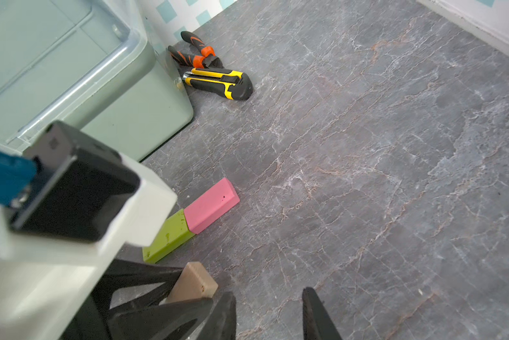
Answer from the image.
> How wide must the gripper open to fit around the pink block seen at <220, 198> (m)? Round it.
roughly 0.03 meters
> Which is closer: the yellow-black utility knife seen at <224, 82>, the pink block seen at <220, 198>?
The nearer one is the pink block.
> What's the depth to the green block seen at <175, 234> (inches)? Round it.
Approximately 9 inches.
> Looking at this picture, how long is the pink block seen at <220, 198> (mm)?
around 63 millimeters
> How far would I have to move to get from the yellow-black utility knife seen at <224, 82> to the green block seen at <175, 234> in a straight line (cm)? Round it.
That's roughly 21 centimeters.
